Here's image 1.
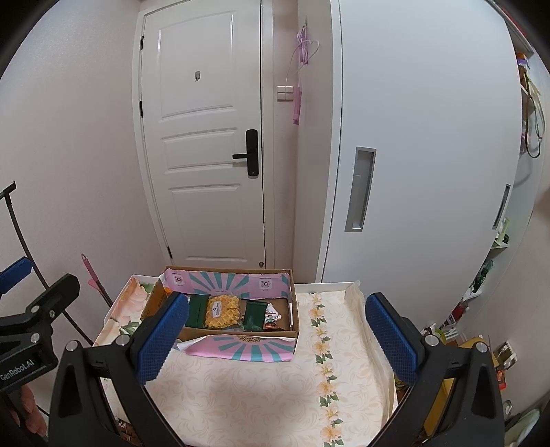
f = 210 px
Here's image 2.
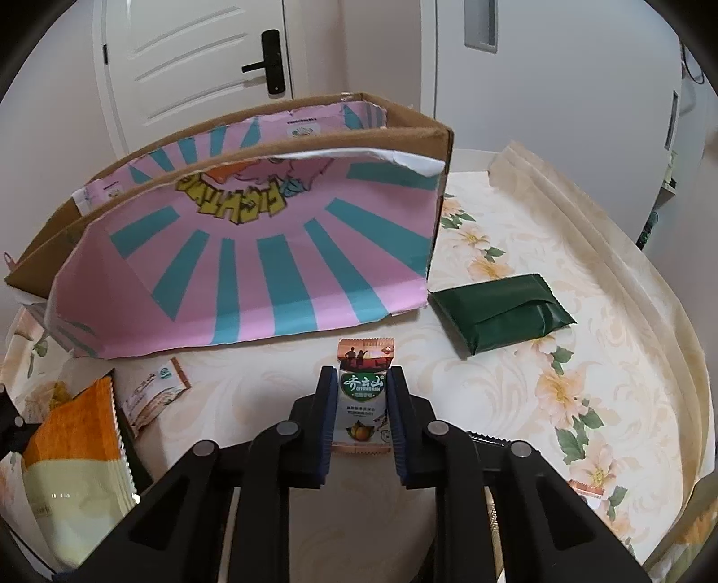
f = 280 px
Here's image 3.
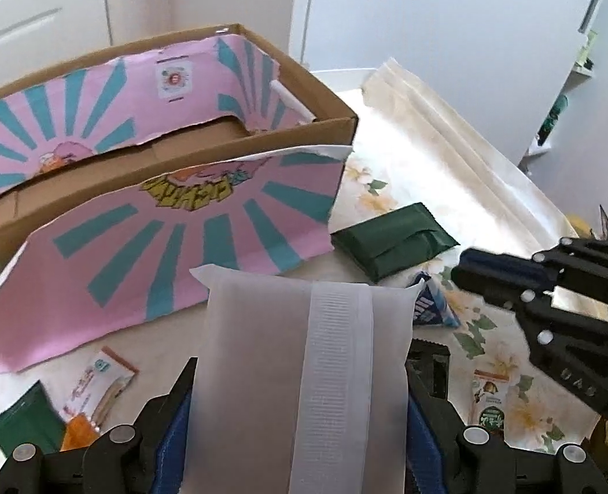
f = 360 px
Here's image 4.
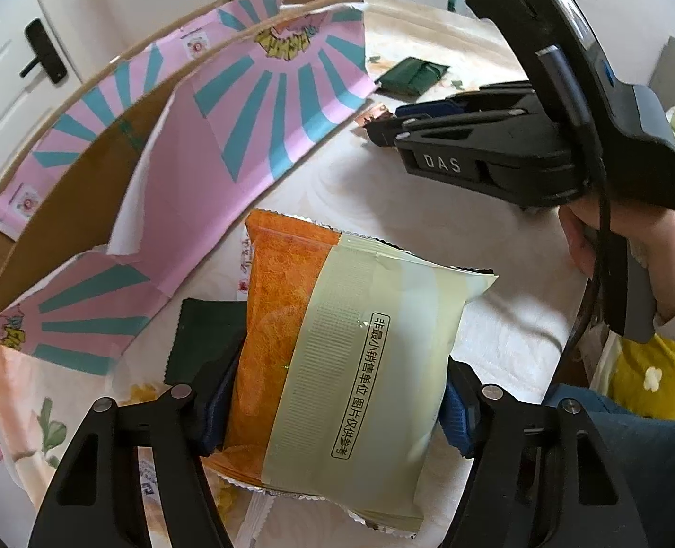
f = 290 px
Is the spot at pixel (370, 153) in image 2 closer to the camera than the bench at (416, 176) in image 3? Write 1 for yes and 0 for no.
1

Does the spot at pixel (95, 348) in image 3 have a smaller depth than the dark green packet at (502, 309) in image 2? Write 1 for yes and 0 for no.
0

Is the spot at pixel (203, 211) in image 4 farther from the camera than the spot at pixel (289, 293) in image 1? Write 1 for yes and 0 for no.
0

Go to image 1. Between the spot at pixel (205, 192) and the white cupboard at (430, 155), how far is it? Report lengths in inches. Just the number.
46.9

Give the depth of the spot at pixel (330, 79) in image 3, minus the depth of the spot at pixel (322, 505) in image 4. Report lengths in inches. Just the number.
9.9

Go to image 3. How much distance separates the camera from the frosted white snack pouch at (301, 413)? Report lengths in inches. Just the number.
3.2

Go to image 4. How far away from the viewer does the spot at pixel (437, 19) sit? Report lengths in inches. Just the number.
9.1

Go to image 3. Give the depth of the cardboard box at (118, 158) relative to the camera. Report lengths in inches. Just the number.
10.6

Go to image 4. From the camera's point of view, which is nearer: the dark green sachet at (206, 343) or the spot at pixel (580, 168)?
spot at pixel (580, 168)

